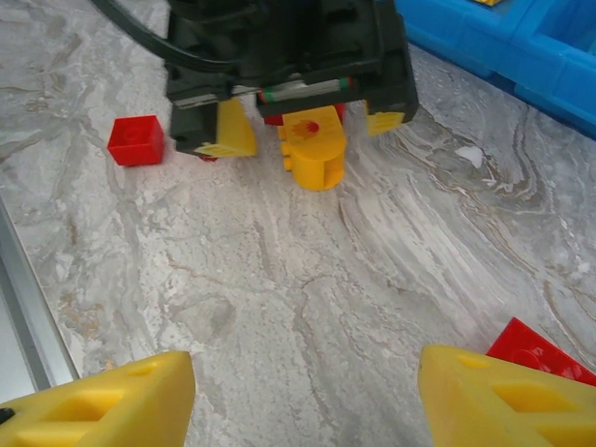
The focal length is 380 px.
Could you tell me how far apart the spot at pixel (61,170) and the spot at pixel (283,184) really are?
About 6.8 inches
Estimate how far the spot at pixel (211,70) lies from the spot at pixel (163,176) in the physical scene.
About 5.8 inches
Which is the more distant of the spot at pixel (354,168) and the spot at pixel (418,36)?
The spot at pixel (418,36)
